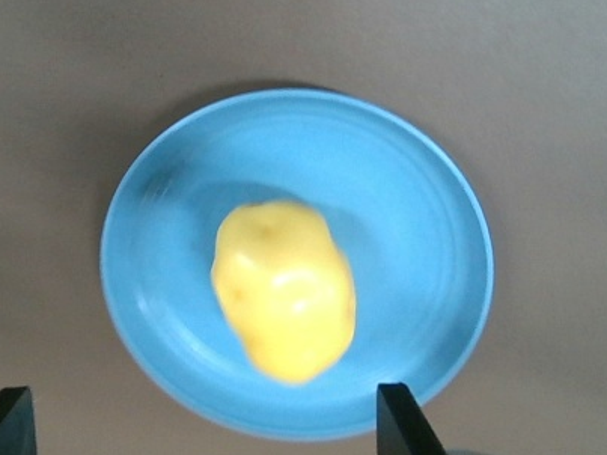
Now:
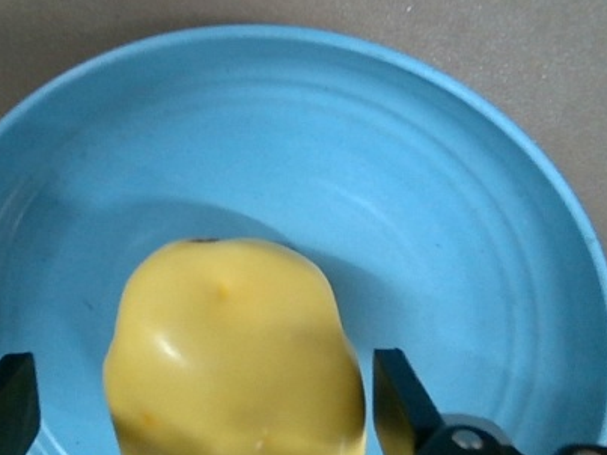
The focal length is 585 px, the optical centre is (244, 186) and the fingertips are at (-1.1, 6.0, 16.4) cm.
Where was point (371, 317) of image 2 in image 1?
[354, 242]
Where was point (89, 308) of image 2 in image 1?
[195, 246]
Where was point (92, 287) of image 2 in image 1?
[196, 234]
